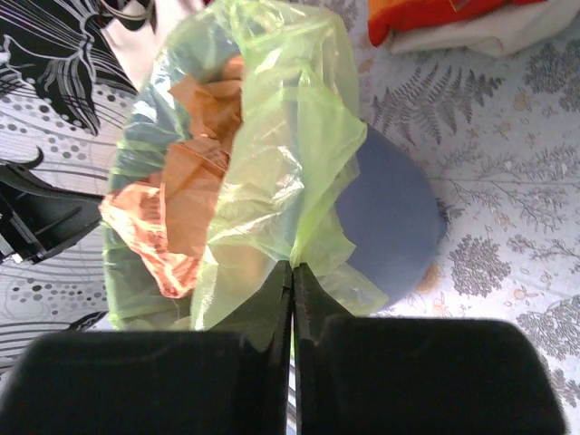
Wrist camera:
### Please tell me the depth of pixel (55, 55) as seen from the camera. No need to be exact.
68 centimetres

### What depth would a depth sensor at the camera report for pixel (72, 47)? No need to be exact.
69 centimetres

### Work out how far pixel (72, 47) is from pixel (63, 169). No need to be exact.
24 centimetres

### Can you see whether pixel (476, 24) or pixel (18, 100) is farther from the camera?
pixel (18, 100)

### How much distance lies between pixel (561, 33) and pixel (18, 100), point to point? No need to be exact.
84 centimetres

### Report the depth value at pixel (63, 169). No need to be exact.
74 centimetres

### Under 7 centimetres from the camera, pixel (323, 304)? Return a boolean.
false

